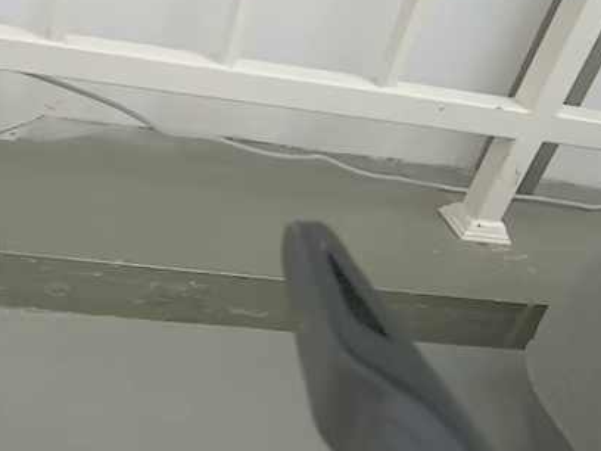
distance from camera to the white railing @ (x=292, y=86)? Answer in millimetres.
819
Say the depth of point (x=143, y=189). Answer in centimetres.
87.2
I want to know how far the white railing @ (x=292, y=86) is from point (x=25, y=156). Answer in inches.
13.4
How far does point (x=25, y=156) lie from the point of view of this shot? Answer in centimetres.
85.8
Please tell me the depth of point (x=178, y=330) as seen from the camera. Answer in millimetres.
787
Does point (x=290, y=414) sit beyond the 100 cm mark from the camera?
no
